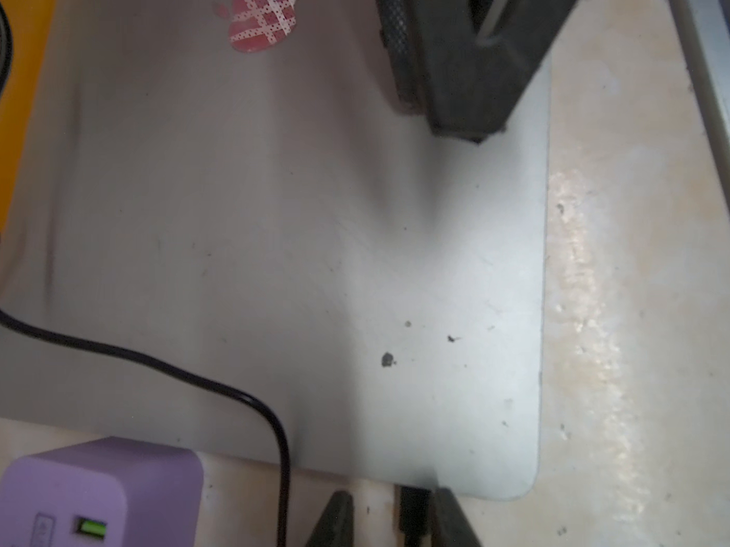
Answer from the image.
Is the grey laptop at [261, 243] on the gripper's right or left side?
left

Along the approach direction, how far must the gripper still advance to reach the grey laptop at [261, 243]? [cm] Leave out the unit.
5.5

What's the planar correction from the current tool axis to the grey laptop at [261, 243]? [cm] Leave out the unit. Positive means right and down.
[-4.3, -5.2]

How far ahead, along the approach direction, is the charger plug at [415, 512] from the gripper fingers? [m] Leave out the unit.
0.006

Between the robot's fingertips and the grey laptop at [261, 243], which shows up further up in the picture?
the grey laptop at [261, 243]

